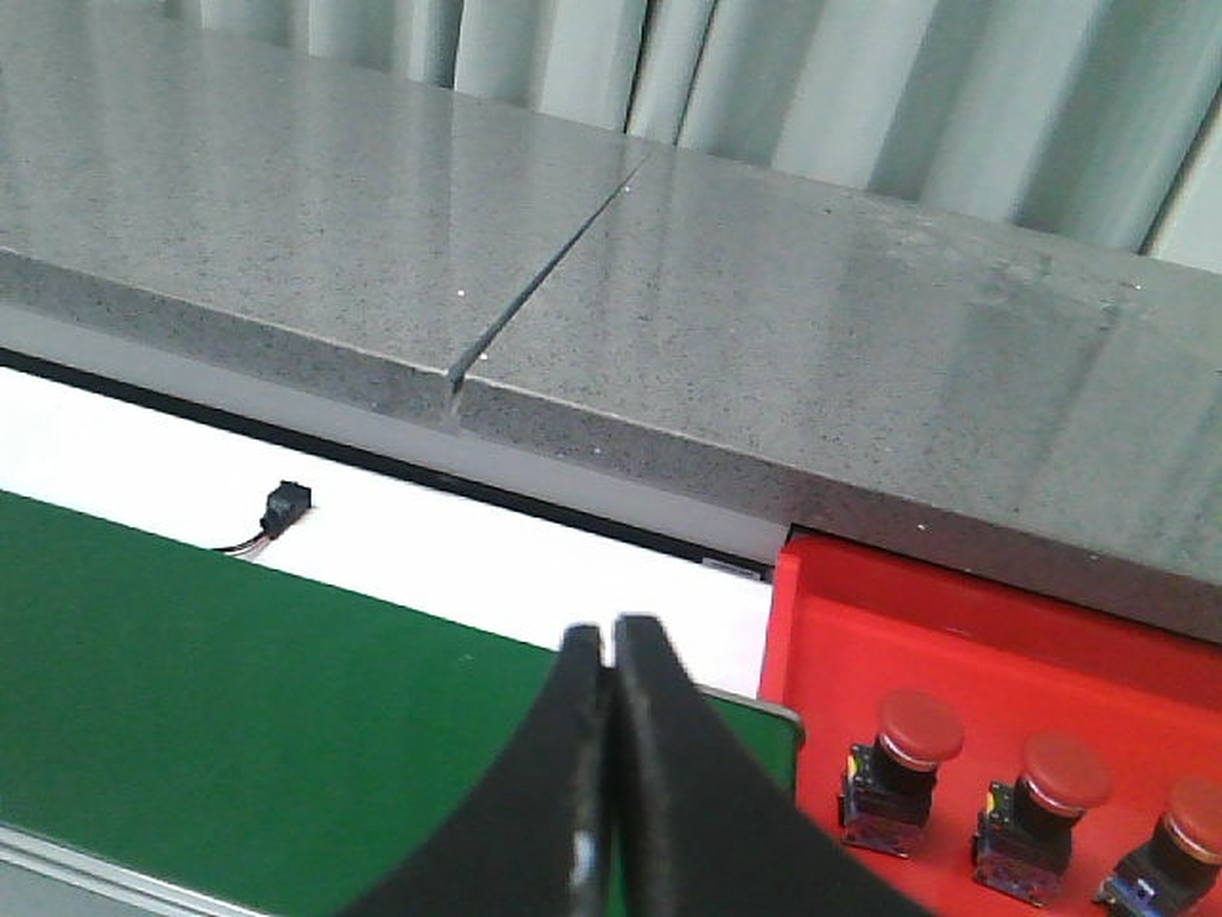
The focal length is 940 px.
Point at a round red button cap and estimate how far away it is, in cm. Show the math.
Pixel: (1062, 768)
Opposite edges: (1024, 770), (1106, 770)
Size in the image = 1106 - 1024 = 82 px
True size ~ 3.6 cm
Depth = focal length * true size / size in the image = 940 * 3.6 / 82 = 41.3 cm
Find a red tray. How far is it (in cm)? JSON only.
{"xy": [867, 621], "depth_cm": 58.3}
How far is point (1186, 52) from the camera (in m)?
0.968
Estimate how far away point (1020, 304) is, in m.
0.846
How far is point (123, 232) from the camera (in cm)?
65.2
